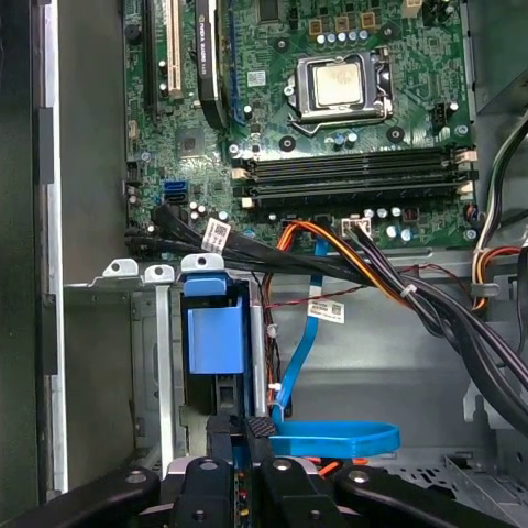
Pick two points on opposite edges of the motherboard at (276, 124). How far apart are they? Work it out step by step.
Physical size: about 24.6 cm
Endpoints: (128, 124), (471, 124)
Apparent size = 471 - 128 = 343 px
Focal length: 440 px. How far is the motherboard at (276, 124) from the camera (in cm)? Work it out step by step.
Distance = focal length * physical size / apparent size = 440 * 24.6 / 343 = 31.6 cm
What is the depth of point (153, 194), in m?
0.327
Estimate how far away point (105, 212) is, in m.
0.282
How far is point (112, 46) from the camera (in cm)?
31.3
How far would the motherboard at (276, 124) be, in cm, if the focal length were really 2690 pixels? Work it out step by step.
Distance = focal length * physical size / apparent size = 2690 * 24.6 / 343 = 192.9 cm
